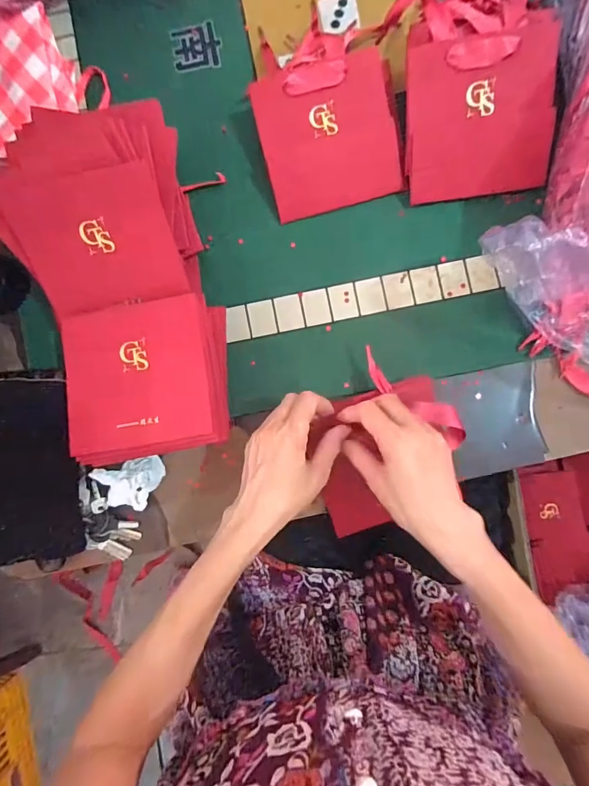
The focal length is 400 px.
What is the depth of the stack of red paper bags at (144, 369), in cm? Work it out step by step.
Edges: (146, 301), (146, 456)
Physical size: about 16.2 cm
Apparent size = 456 - 301 = 155 px
Depth = focal length * physical size / apparent size = 400 * 16.2 / 155 = 41.8 cm
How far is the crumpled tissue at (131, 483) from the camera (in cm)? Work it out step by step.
Edges: (87, 474), (166, 474)
Physical size: about 8.6 cm
Apparent size = 166 - 87 = 79 px
Depth = focal length * physical size / apparent size = 400 * 8.6 / 79 = 43.5 cm
